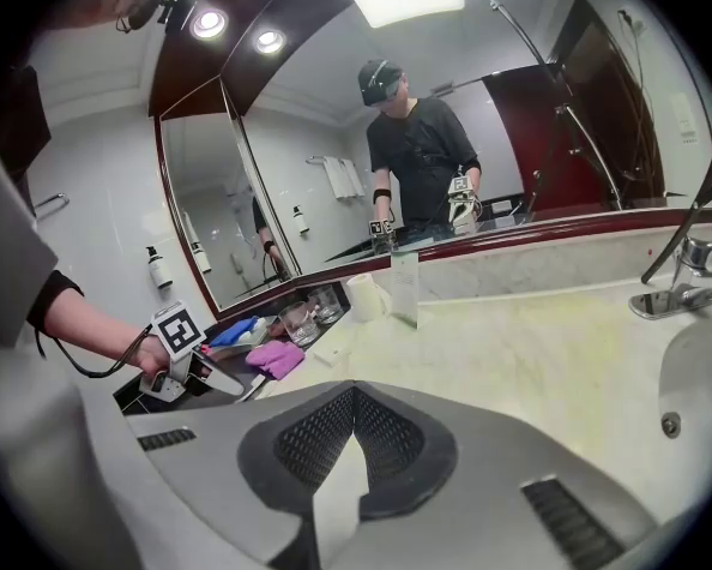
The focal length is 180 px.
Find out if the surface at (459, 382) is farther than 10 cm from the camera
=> Yes.
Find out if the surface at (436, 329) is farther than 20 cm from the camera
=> Yes.
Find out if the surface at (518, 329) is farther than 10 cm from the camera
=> Yes.
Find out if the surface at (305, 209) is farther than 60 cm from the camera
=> Yes.
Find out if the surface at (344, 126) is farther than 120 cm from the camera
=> Yes.
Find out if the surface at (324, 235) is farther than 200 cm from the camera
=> No.
